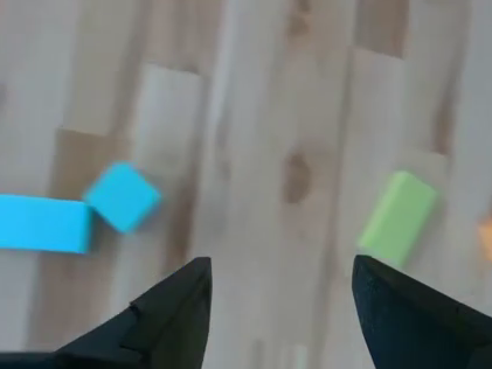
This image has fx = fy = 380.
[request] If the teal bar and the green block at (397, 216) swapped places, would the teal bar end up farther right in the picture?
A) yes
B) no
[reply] A)
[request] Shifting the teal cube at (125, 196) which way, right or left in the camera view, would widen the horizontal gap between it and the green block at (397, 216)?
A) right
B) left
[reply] B)
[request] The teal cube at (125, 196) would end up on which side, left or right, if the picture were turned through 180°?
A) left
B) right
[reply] B)
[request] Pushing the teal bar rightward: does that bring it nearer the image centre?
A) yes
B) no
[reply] A)
